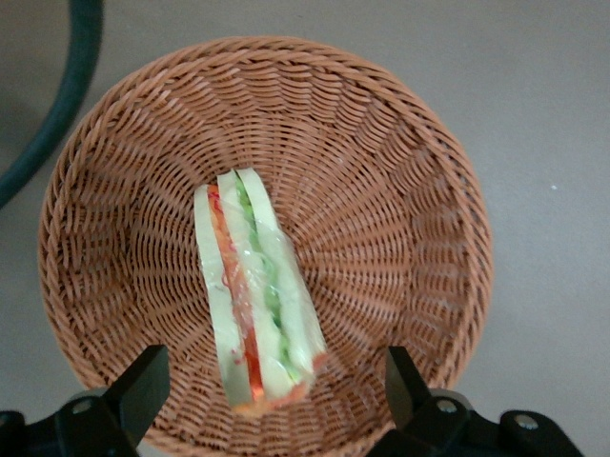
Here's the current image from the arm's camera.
Prompt: Which has the larger distance to the camera, pixel (273,101) or the sandwich at (255,290)?
Options: pixel (273,101) | the sandwich at (255,290)
Response: pixel (273,101)

Prompt: Which has the larger distance to the camera, pixel (249,250) or pixel (544,47)?
Options: pixel (544,47) | pixel (249,250)
Response: pixel (544,47)

Prompt: Which has the larger distance to the camera, pixel (337,376) or pixel (299,357)?
Options: pixel (299,357) | pixel (337,376)
Response: pixel (337,376)

Prompt: Camera distance of pixel (589,427)?
Options: 148 mm | 307 mm
Response: 307 mm

Prompt: Give the depth of pixel (396,322) relative to the camera.
Options: 542 mm | 283 mm
Response: 283 mm

Prompt: how far is pixel (589,427) from pixel (544,47) in real life
Options: 139 mm | 305 mm | 669 mm
Response: 305 mm

Prompt: Pixel (396,322) and the sandwich at (255,290): distance?
Options: 38 mm | 133 mm | 57 mm | 87 mm
Response: 133 mm

